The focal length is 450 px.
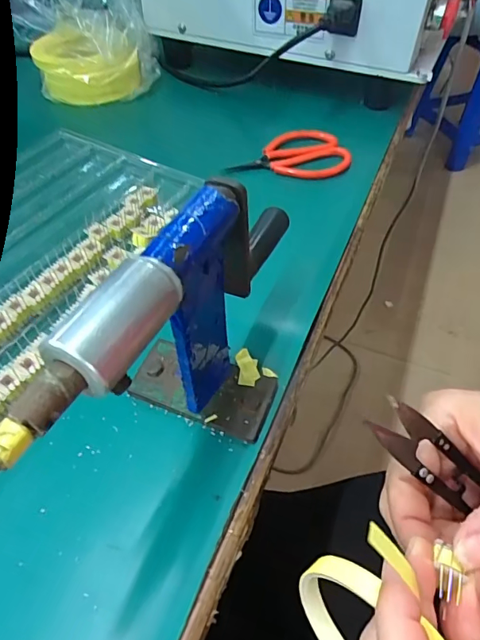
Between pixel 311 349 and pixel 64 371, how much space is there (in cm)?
18.7

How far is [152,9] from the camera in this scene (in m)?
0.49

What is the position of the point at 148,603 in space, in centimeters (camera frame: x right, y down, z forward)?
(-4.0, 12.4, 19.9)

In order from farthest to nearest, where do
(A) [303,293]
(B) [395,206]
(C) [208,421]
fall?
(B) [395,206] > (A) [303,293] > (C) [208,421]

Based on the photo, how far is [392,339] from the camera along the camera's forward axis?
117.7 cm

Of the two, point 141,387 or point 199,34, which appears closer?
point 141,387

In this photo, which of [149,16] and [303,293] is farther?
[149,16]

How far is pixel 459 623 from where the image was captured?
169 millimetres

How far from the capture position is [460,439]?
213 millimetres

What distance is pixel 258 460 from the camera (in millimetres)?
244

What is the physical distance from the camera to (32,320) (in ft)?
0.95

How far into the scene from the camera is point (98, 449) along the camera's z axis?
242mm

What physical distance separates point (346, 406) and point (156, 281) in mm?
979

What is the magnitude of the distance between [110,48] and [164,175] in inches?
6.94

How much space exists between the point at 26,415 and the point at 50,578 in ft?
0.41

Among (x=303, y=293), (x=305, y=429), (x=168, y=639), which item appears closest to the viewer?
(x=168, y=639)

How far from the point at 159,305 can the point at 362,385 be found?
1.02 metres

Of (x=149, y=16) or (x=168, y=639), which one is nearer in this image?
(x=168, y=639)

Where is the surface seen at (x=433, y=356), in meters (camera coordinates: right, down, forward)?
(0.491, 0.092, 1.152)

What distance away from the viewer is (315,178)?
1.326ft

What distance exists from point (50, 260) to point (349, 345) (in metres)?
0.95

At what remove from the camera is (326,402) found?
1064 mm

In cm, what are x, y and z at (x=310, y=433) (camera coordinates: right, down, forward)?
(15.6, 25.2, 101.0)
